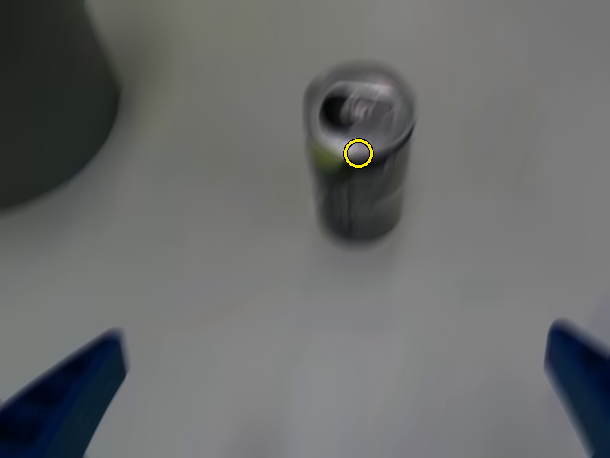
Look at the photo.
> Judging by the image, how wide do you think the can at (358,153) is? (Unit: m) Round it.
~0.05 m
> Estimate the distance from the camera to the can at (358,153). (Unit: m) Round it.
~0.25 m
